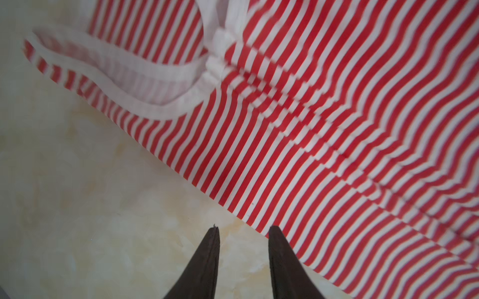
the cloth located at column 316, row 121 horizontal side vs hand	right
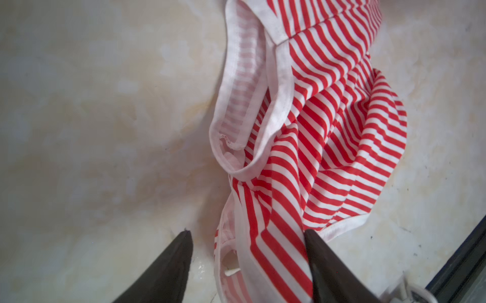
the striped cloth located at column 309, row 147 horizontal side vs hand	right
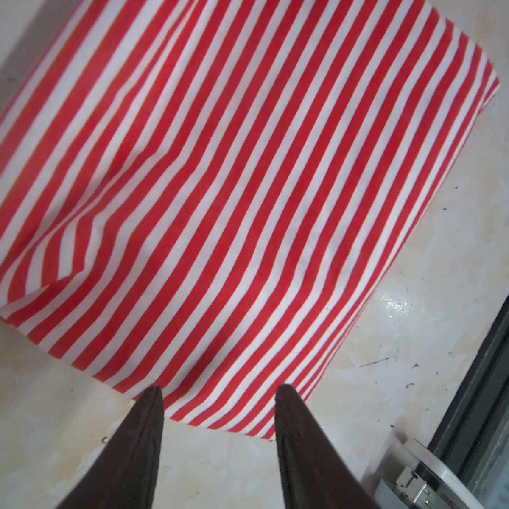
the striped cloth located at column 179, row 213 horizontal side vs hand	left
